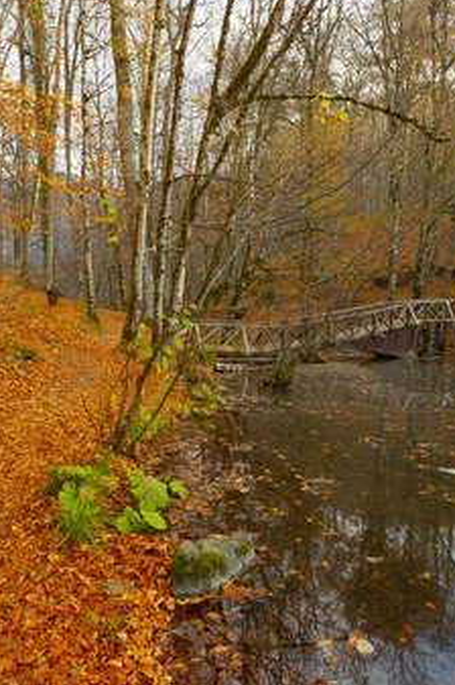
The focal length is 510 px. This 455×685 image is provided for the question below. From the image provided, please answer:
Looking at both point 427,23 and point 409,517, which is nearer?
point 409,517

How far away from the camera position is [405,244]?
32075mm

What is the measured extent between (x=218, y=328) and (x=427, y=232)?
1329 cm

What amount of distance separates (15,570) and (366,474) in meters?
4.97

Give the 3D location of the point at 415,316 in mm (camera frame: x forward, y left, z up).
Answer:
(20659, -7321, 915)

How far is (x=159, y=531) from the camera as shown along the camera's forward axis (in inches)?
189

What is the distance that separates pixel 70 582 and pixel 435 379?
14.3 metres

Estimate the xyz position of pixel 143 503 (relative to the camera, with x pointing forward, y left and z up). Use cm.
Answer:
(470, 80, -153)

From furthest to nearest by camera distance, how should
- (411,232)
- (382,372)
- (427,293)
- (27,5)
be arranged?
(411,232) > (427,293) > (382,372) > (27,5)

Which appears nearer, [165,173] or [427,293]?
[165,173]

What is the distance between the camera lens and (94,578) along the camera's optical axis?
3.83m

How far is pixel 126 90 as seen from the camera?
8.66 m

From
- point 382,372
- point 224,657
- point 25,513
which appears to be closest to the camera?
point 224,657

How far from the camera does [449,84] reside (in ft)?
71.1

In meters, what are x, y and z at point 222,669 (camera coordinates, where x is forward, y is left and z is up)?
(3.22, 0.04, -2.17)

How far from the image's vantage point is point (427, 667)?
3.53m

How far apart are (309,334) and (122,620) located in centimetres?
1208

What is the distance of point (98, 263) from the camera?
34012mm

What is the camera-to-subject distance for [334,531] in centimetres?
542

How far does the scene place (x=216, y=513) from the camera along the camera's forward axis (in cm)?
555

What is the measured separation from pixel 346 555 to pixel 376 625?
40.0 inches

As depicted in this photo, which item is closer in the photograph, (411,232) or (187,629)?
(187,629)

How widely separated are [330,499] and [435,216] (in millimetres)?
19047
